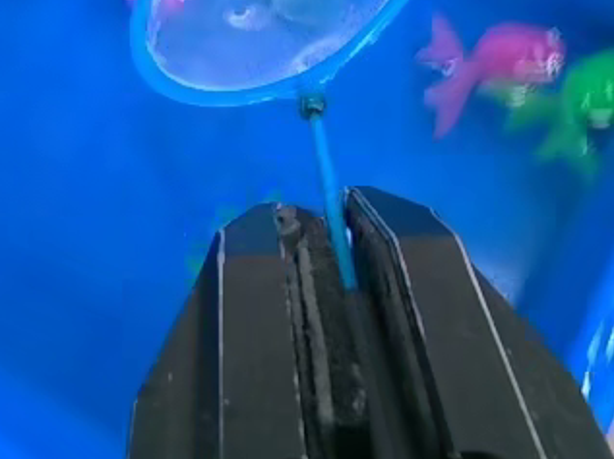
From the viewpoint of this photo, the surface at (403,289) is 7.0cm away.
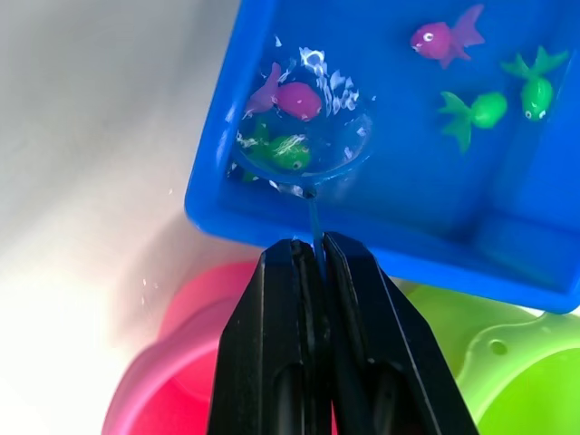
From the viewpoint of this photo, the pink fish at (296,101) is 16.7cm away.
